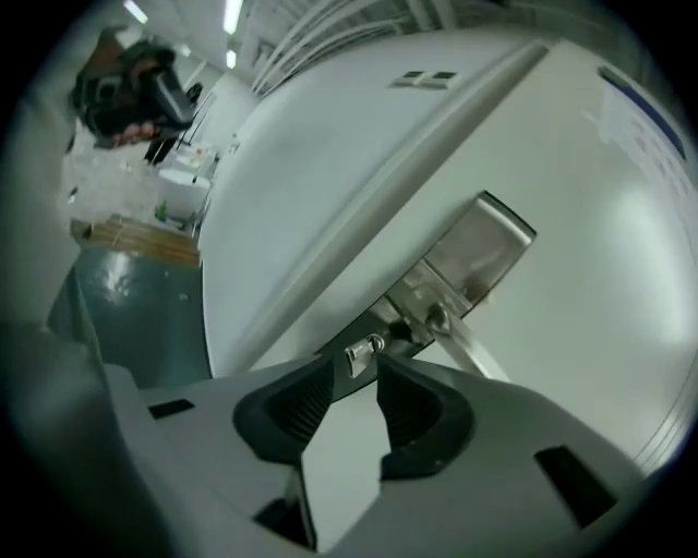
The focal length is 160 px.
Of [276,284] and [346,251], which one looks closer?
[346,251]

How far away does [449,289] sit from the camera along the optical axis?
14.2 cm

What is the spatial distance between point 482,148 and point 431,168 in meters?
0.081

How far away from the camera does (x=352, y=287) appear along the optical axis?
20.0 cm

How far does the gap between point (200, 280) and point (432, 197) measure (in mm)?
1403

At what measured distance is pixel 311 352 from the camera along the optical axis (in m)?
0.216

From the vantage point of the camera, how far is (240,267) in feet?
1.711

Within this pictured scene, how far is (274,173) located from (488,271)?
0.738 m

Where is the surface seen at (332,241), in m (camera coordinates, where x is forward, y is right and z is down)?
(0.285, -0.032, -0.060)

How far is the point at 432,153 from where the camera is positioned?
8.46 inches

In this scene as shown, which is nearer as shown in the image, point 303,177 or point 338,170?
point 338,170

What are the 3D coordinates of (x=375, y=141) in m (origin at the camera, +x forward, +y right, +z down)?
(0.312, 0.058, -0.306)

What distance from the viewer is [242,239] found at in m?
0.570

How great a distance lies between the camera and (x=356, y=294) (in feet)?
0.643

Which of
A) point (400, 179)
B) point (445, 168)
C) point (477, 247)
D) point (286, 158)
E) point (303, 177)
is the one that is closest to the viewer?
point (477, 247)

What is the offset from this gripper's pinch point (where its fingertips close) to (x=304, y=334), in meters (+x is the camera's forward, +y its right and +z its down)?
(0.120, -0.058, 0.031)

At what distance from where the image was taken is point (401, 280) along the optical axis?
0.167 meters

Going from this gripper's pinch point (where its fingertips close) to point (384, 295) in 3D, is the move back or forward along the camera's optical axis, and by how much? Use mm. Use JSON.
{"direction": "forward", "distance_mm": 68}

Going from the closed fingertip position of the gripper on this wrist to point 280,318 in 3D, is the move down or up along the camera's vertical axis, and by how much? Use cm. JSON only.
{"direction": "down", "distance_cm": 3.4}

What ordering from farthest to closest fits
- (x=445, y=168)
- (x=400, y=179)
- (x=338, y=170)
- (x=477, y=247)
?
(x=338, y=170) → (x=400, y=179) → (x=445, y=168) → (x=477, y=247)

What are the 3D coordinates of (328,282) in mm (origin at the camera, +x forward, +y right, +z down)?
(265, -34, 11)

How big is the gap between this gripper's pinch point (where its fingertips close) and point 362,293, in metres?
0.094

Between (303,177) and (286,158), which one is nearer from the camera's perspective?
(303,177)

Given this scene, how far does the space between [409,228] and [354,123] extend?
17.07 inches

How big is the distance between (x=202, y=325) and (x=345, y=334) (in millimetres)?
951

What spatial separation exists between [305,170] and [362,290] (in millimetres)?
431

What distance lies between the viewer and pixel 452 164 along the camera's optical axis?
0.524 feet
